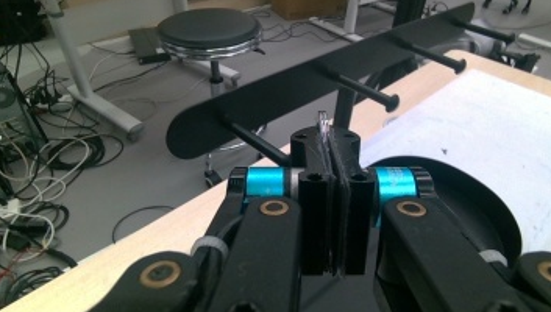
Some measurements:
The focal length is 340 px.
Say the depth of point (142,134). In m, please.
~1.468 meters.
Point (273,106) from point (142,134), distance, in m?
~1.418 meters.
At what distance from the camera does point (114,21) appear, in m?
~1.524 meters.
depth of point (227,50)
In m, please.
~0.965 meters.
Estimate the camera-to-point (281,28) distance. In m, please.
~2.454 meters.
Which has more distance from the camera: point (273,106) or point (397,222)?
Point (273,106).
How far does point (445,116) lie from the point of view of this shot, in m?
~0.471 meters.
